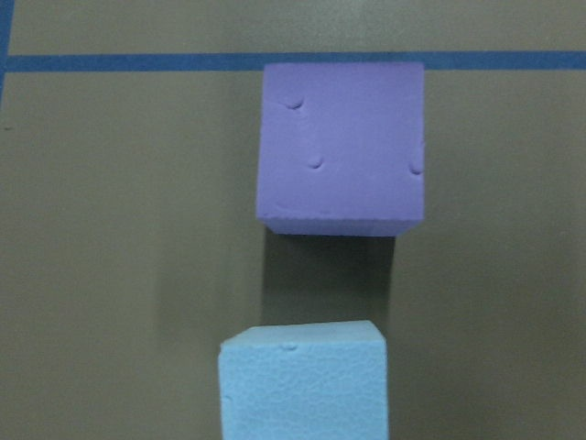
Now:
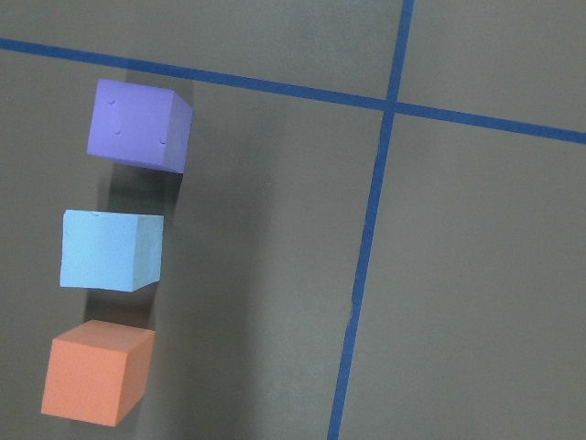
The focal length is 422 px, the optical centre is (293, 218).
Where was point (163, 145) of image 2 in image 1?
[418, 177]
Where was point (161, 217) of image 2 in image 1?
[376, 327]
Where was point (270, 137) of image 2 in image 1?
[551, 149]
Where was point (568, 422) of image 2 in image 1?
out of view
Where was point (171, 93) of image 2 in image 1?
[420, 67]
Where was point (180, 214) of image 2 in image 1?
[404, 316]
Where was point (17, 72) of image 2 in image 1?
[85, 103]
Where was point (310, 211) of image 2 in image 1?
out of view
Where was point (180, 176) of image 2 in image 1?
[393, 242]
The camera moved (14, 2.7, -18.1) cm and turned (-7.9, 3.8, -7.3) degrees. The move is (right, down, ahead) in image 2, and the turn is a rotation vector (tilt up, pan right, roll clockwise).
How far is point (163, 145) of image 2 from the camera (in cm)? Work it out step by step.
Match in image 1: (418, 177)
Lens distortion: small
With the camera's turn undone = (418, 177) rotated by (7.9, -3.8, 7.3) degrees = (398, 133)
Shift in x = 398 - 163 = 235 px
Pixels from centre = 398 - 293 = 105 px
Depth = (focal length * move right - pixels from centre * move ahead) / shift = (422 * 14 - 105 * (-18.1)) / 235 = (5908 - (-1900.5)) / 235 = 7808.5 / 235 = 33.2 cm
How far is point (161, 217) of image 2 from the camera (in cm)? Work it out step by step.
Match in image 1: (376, 327)
Lens distortion: small
With the camera's turn undone = (376, 327) rotated by (7.9, -3.8, 7.3) degrees = (335, 274)
Shift in x = 335 - 161 = 174 px
Pixels from centre = 335 - 293 = 42 px
Depth = (focal length * move right - pixels from centre * move ahead) / shift = (422 * 14 - 42 * (-18.1)) / 174 = (5908 - (-760.2)) / 174 = 6668.2 / 174 = 38.3 cm
